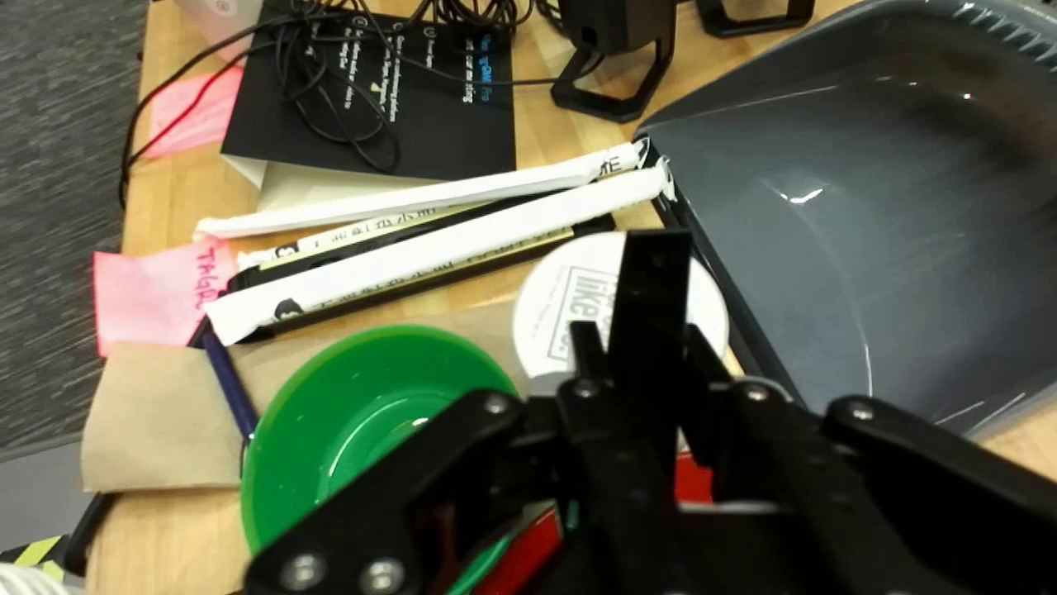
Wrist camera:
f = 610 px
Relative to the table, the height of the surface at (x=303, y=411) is 4.2 centimetres.
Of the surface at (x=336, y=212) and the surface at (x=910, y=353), the surface at (x=910, y=353) is lower.
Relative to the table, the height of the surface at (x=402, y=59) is 2.8 centimetres.
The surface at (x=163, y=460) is 2.0 centimetres above the table.
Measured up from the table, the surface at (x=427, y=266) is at 2.1 centimetres.
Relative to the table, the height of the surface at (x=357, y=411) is 1.8 centimetres.
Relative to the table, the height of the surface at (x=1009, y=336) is 0.0 centimetres.
